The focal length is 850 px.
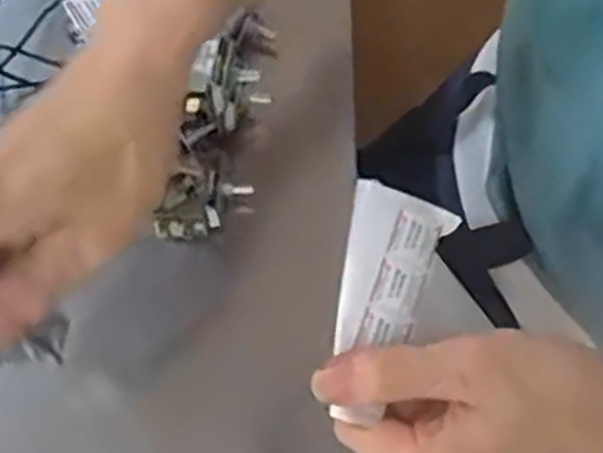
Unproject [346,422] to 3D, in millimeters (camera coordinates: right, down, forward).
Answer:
(19, 82, 358)

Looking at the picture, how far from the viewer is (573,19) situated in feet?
1.29

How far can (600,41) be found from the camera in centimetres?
38.2

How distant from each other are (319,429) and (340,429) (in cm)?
19.9

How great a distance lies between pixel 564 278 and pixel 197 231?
19.8 centimetres

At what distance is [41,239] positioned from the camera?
0.34m

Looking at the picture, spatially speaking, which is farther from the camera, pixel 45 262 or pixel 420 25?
pixel 420 25

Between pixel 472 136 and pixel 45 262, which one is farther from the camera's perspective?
pixel 472 136

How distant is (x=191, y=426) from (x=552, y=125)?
0.983ft

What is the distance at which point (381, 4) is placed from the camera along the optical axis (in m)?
0.51

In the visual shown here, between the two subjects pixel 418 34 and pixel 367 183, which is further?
pixel 418 34

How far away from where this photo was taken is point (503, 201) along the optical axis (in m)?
0.48

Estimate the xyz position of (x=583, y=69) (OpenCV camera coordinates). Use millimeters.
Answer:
(131, -73, 396)

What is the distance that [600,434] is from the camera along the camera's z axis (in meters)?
0.34

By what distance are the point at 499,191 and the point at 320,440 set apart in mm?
196

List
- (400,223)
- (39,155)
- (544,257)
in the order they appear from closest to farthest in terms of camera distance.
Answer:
(39,155) → (400,223) → (544,257)

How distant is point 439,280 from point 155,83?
0.15 meters

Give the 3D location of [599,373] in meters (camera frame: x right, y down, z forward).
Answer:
(0.120, 0.059, 0.344)

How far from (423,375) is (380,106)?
0.761 ft

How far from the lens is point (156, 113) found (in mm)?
339

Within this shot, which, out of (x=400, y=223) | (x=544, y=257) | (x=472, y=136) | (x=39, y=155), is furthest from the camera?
(x=472, y=136)

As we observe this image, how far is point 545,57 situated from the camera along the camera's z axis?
0.42 meters

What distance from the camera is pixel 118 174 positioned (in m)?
0.34
